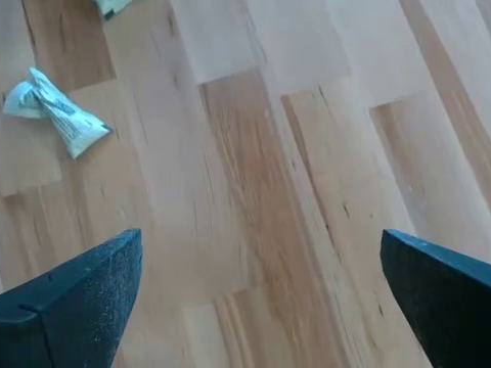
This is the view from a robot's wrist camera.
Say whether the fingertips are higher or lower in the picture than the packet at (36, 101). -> Lower
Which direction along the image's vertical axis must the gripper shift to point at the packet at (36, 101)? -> Up
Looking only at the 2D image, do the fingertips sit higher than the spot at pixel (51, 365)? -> Yes
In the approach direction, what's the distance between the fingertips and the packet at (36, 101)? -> ~8.8 centimetres
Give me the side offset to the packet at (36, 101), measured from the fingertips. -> Left by 11.9 centimetres
